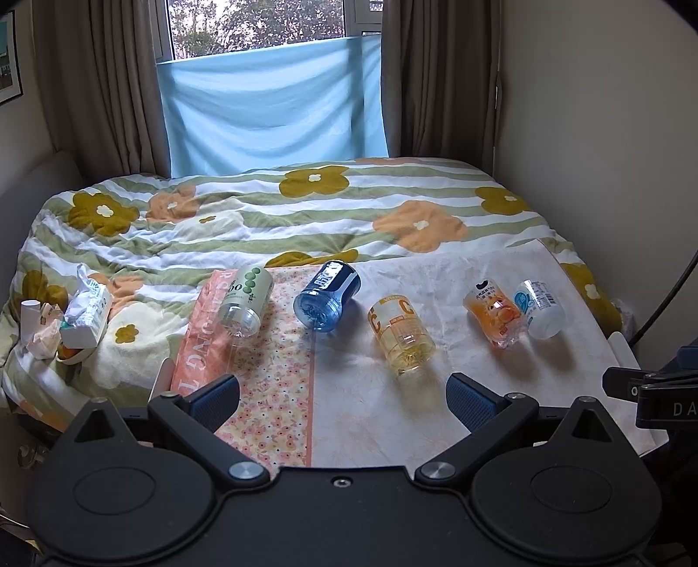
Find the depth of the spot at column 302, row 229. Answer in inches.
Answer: around 38.1 inches
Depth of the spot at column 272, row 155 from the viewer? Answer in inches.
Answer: around 59.7 inches
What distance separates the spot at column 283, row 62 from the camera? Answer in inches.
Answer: around 47.7 inches
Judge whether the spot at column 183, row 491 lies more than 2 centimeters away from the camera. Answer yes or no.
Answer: yes
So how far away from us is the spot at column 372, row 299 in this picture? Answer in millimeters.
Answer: around 480 millimeters
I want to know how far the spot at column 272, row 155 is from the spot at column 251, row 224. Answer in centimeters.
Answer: around 72.1 centimeters
